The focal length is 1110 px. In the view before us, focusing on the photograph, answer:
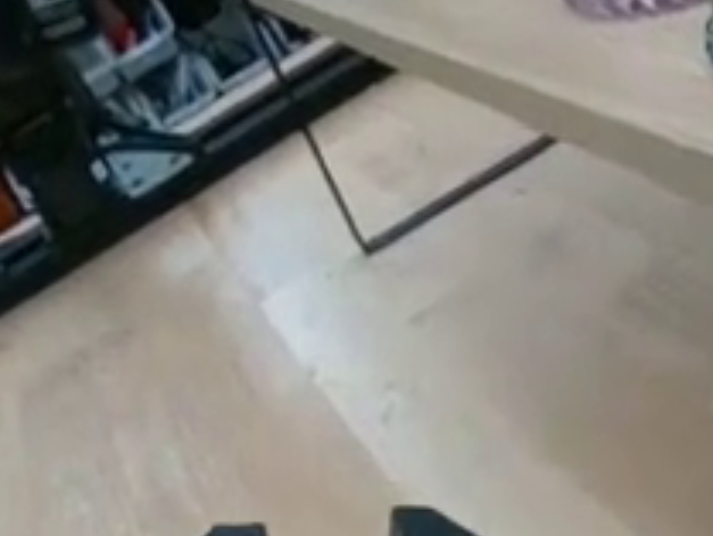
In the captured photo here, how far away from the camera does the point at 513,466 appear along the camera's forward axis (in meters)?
0.373

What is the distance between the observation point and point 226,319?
0.573 metres

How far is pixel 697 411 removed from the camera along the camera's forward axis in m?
0.358

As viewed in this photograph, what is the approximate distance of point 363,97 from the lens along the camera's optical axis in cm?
77.3

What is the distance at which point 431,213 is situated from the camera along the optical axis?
569 millimetres

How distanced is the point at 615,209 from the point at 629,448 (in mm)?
158

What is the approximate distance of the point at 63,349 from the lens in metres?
0.640

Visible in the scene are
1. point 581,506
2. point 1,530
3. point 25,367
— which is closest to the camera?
point 581,506

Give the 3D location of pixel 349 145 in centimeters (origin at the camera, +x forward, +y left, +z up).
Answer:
(70.9, 0.7, 7.6)

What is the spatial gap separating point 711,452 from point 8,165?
0.526m

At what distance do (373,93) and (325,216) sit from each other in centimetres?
16.7

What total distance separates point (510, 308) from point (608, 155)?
9.72 inches

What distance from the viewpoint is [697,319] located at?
0.399 meters

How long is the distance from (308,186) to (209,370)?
0.609 feet

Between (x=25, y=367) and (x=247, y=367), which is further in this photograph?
(x=25, y=367)

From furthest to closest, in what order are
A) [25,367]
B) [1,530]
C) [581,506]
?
[25,367] > [1,530] > [581,506]

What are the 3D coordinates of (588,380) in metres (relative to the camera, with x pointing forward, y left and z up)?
(0.395, -0.079, -0.040)

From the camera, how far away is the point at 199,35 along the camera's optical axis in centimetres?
245.7

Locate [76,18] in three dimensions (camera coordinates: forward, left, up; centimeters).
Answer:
(55.6, 14.3, 12.6)

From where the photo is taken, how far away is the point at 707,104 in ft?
0.635

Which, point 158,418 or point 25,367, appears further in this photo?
point 25,367

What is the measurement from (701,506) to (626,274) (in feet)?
0.448
